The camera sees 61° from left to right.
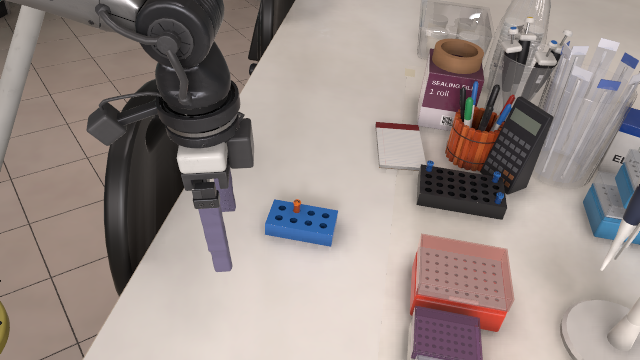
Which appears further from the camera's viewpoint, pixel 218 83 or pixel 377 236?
pixel 377 236

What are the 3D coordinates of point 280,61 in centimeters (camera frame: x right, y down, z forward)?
(-9.8, -29.4, 133.4)

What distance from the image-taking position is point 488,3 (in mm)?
1774

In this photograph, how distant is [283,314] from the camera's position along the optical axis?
74.6 cm

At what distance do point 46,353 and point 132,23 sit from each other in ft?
5.20

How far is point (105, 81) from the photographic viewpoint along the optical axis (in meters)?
2.94

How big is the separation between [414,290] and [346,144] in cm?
40.5

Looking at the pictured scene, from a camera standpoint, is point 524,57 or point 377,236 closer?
point 377,236

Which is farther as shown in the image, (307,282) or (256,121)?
(256,121)

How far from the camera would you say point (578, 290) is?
0.82m

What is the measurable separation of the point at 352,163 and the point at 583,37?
101.1cm

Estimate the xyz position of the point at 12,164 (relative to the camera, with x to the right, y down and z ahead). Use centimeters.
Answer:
(-133.2, -6.7, 233.4)

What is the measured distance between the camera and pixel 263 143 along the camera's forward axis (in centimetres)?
105.8

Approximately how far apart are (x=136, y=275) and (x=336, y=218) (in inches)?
12.76

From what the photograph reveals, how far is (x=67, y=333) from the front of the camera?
1713mm

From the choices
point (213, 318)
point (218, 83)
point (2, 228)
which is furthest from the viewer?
point (2, 228)

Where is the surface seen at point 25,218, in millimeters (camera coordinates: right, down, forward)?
(-1142, 149, 2090)

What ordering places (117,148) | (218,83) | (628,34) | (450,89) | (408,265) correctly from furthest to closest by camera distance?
(628,34)
(450,89)
(408,265)
(117,148)
(218,83)

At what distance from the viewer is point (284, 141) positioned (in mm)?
1069

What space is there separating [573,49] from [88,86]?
8.417ft

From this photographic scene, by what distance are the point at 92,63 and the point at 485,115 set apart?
8.880 ft

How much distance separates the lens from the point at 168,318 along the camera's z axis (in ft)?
2.38

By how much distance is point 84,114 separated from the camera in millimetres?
2674
